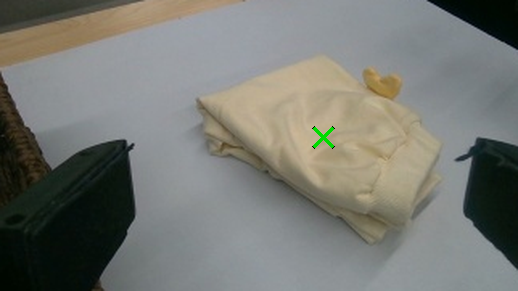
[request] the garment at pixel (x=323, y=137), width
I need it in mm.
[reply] 191 mm
